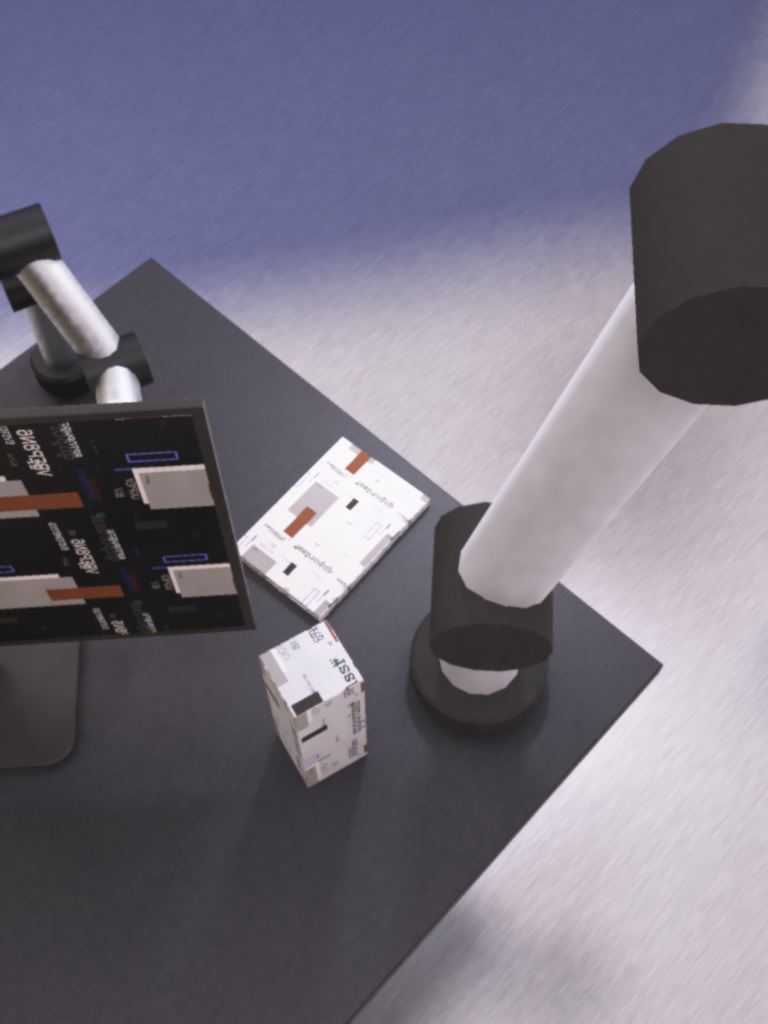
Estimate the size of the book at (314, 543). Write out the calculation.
Real size ≈ 19.0 cm
Opposite edges: (275, 586), (385, 467)
Size in pixels = sqrt((385 - 275)^2 + (586 - 467)^2) = 162 px
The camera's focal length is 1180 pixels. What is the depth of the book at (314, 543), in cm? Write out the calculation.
Depth = focal length * real size / size in pixels = 1180 * 19.0 / 162 = 138.4 cm
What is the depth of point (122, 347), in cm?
127.4
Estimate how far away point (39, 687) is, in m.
1.226
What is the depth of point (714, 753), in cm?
207.6
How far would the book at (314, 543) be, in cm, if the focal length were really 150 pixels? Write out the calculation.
Depth = focal length * real size / size in pixels = 150 * 19.0 / 162 = 17.6 cm
